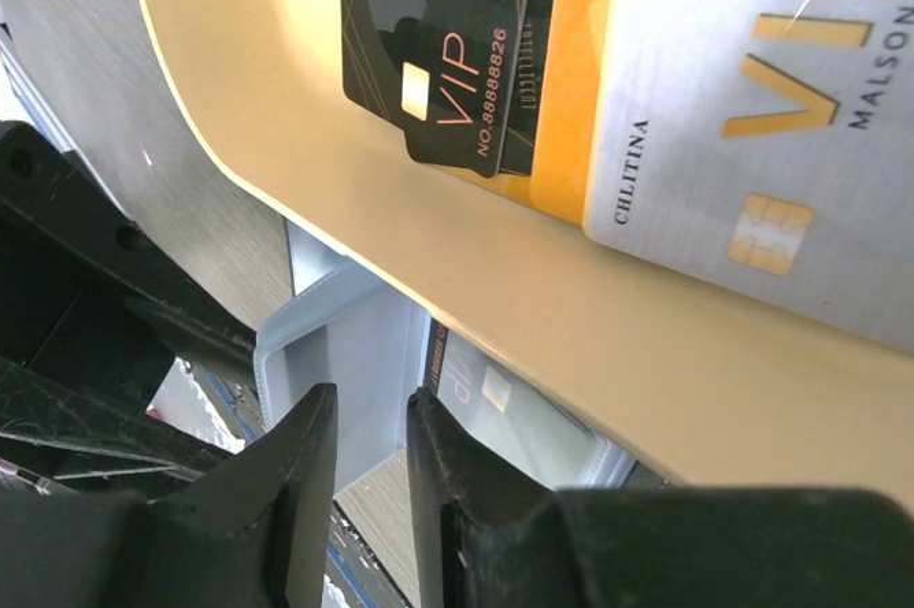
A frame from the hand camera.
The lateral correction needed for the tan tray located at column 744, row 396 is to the right.
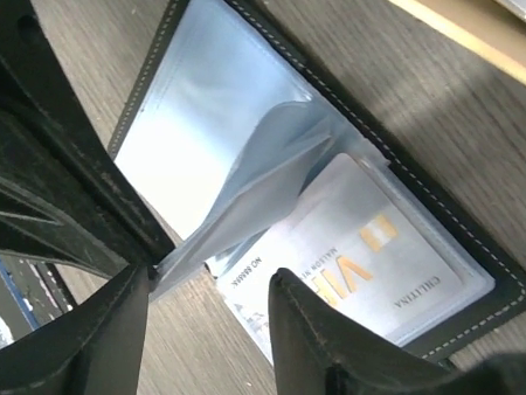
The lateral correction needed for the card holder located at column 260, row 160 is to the right.
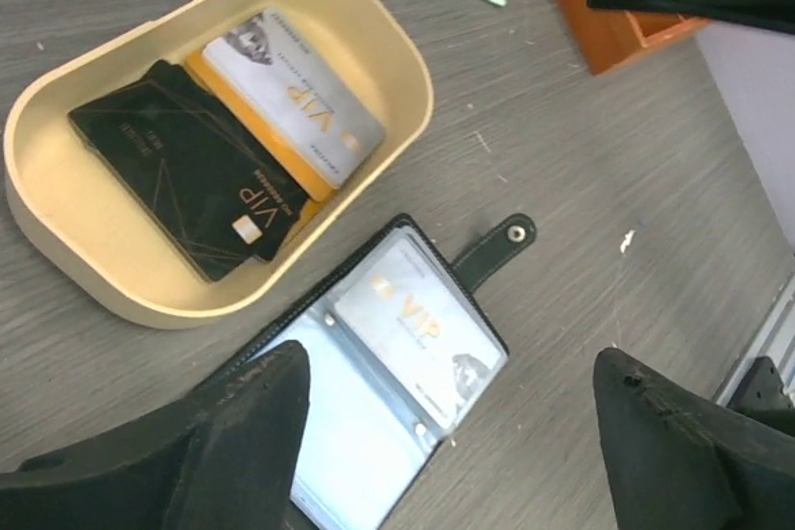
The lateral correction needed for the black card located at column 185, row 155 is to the left.
